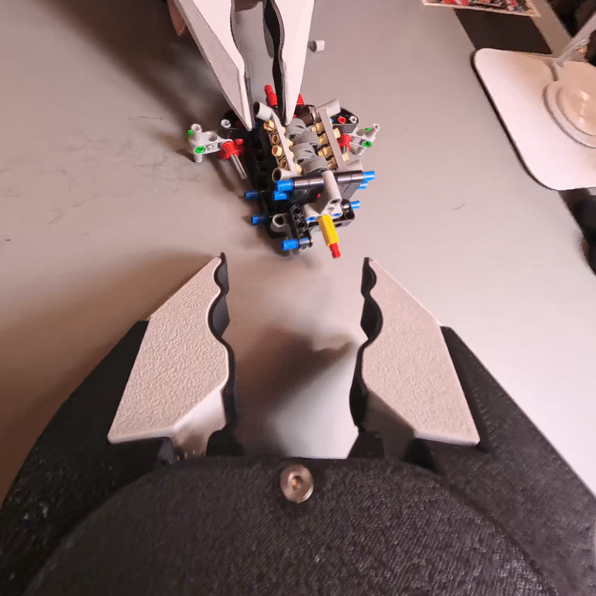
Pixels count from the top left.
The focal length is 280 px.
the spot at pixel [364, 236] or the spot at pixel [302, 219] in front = spot at pixel [302, 219]
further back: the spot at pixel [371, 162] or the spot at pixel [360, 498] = spot at pixel [371, 162]
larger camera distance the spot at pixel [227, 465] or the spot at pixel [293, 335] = spot at pixel [293, 335]
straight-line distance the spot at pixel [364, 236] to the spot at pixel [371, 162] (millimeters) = 63
